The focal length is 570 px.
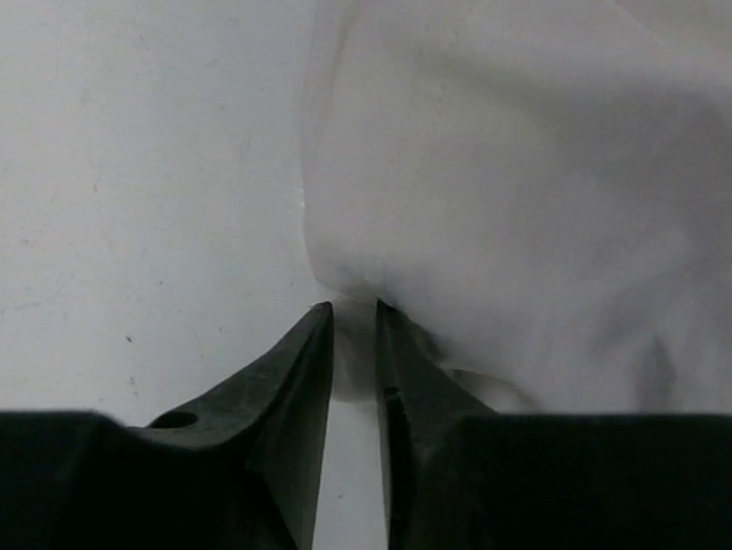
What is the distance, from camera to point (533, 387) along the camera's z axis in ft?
0.456

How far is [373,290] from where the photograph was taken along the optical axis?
14.6cm

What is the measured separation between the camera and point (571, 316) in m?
0.130

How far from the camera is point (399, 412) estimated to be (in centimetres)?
8.2

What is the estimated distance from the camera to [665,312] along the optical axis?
12.5cm

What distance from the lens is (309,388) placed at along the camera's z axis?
103 millimetres

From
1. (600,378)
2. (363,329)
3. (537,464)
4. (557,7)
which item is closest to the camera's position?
(537,464)

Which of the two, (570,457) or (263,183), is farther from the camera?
(263,183)

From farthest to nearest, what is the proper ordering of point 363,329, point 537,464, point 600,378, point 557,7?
point 363,329
point 600,378
point 557,7
point 537,464

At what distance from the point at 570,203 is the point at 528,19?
0.132 feet

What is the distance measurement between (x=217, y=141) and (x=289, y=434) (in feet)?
0.321

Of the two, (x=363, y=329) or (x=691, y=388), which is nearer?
(x=691, y=388)

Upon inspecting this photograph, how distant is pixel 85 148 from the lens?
0.168m

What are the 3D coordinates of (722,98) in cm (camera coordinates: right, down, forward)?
(6.8, -3.4, 10.4)

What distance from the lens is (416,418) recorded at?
77 mm

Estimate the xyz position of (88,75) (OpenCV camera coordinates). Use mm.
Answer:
(-80, -57, 160)

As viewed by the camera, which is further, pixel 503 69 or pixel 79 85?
pixel 79 85

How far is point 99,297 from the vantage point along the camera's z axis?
184mm

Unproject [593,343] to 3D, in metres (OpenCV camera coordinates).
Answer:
(0.053, 0.016, 0.131)

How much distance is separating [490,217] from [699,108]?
0.047 m

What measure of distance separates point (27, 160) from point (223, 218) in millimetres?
71
